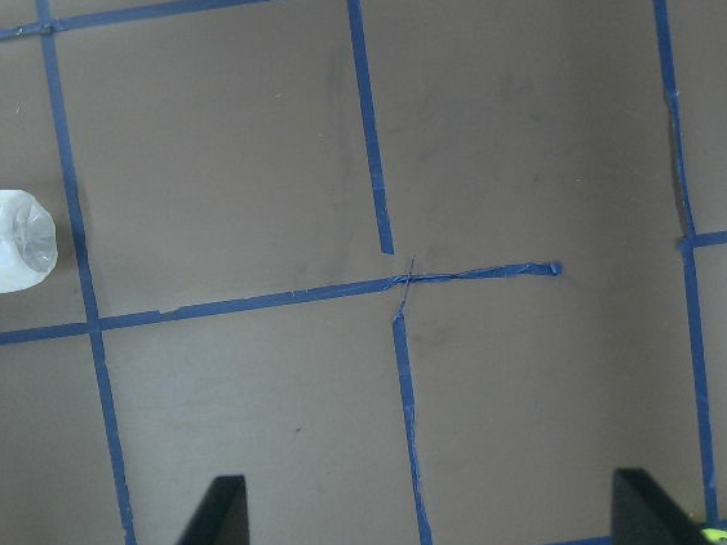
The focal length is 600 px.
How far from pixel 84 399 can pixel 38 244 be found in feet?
0.44

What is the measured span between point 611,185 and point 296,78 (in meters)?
0.26

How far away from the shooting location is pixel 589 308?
0.48 meters

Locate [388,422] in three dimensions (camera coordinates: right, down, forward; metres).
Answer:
(0.020, 0.123, 0.489)

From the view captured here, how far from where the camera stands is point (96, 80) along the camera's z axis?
1.562 ft

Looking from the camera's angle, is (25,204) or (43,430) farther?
(43,430)

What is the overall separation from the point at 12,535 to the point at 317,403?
279mm

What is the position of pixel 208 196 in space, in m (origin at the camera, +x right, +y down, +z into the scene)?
(-0.123, -0.060, 0.480)

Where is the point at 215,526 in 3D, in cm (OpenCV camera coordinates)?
(-3.0, 5.1, 12.2)

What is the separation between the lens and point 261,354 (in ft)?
1.60

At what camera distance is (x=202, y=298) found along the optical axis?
48.6cm

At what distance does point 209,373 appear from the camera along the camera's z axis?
1.610 feet

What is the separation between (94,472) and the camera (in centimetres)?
49.9

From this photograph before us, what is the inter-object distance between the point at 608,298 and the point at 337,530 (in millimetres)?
291

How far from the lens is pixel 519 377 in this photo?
19.00 inches

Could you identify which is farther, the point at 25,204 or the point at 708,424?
the point at 708,424

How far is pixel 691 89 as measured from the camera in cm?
46.1

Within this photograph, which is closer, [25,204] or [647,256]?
[25,204]

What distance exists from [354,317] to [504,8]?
10.58 inches

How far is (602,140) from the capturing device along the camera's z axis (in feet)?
1.53

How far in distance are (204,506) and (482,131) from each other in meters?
0.40
